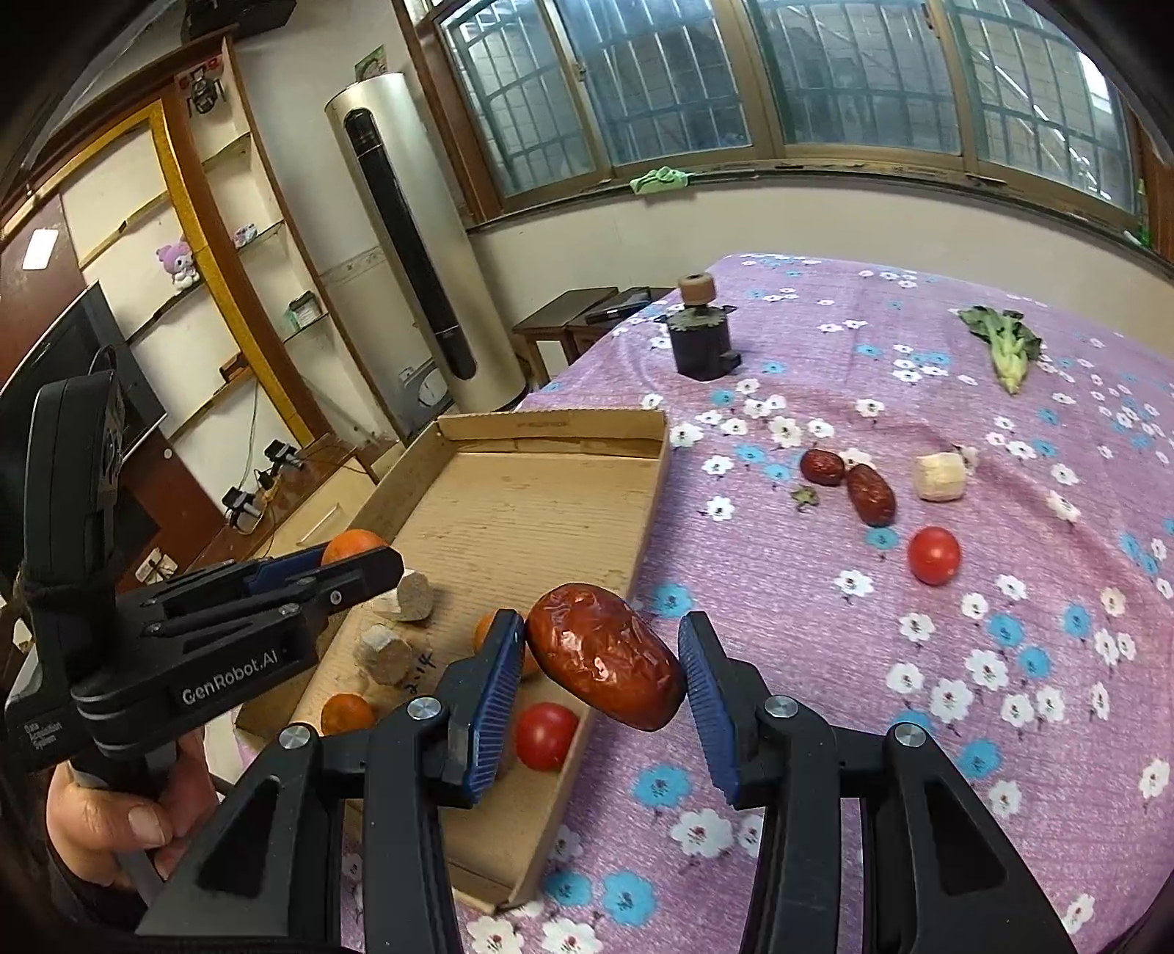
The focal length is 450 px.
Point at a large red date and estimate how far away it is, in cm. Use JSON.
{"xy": [606, 655], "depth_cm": 10.5}
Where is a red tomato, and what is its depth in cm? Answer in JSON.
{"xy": [547, 736], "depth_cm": 17.6}
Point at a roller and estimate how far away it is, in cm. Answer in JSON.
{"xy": [701, 338], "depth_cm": 37.1}
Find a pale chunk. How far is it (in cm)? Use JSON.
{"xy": [940, 475], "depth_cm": 21.6}
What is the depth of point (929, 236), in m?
0.799
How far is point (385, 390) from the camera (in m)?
1.930
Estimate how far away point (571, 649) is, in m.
0.107
